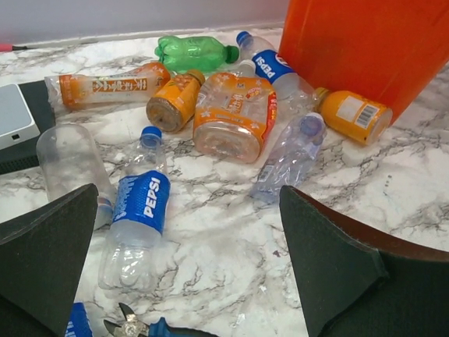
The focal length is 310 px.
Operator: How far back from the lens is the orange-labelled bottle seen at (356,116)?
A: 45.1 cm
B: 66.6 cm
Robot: A
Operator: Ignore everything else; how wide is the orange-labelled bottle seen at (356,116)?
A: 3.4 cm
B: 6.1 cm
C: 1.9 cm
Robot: B
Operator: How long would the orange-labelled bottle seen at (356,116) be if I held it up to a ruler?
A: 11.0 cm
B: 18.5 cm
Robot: A
